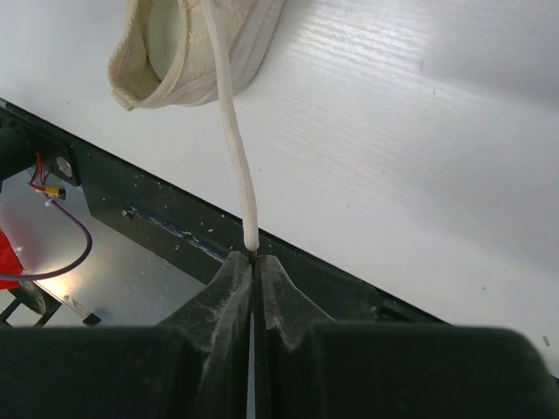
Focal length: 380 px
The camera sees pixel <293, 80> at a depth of 26 cm.
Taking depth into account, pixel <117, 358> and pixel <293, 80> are 25 cm apart.
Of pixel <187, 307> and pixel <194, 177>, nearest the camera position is pixel <187, 307>.
